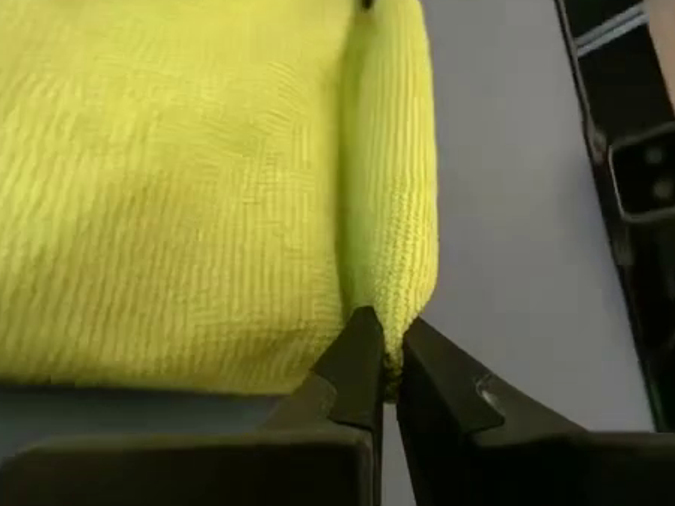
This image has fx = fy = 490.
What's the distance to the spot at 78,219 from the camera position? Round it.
About 9cm from the camera.
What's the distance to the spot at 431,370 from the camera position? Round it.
About 8cm from the camera.
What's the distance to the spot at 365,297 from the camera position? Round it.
About 11cm from the camera.
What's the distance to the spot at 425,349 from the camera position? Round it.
About 8cm from the camera.
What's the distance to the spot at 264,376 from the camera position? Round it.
About 11cm from the camera.
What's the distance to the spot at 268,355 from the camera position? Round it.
About 11cm from the camera.
